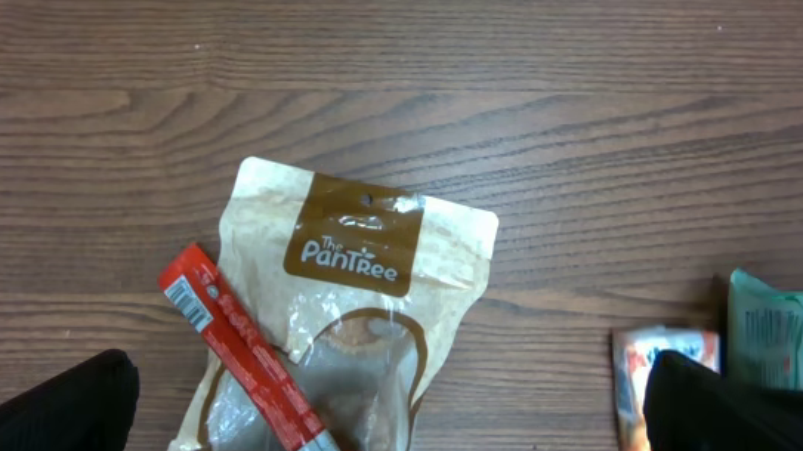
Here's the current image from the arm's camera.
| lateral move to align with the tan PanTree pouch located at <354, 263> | left: 0.6 in |
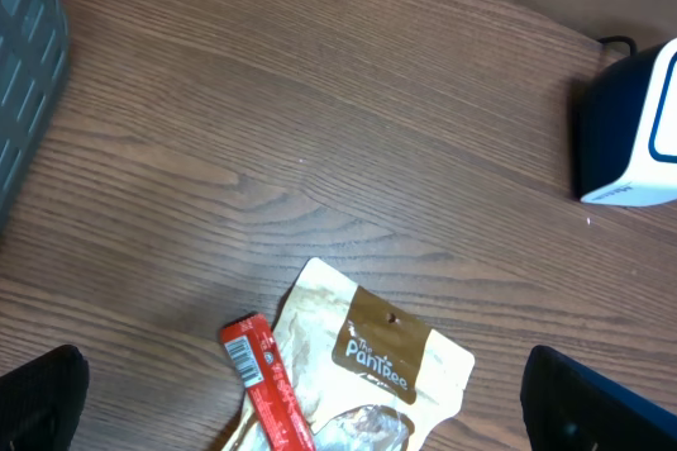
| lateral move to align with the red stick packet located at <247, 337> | left: 1.4 in |
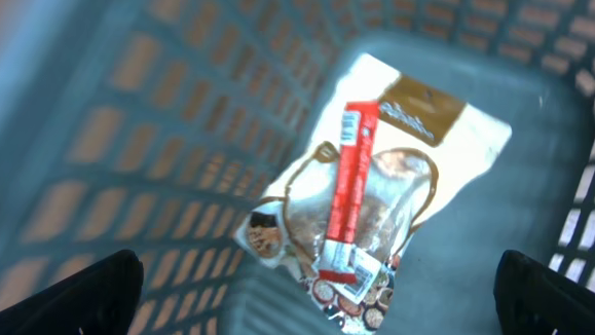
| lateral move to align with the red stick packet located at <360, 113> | right: 1.7 in |
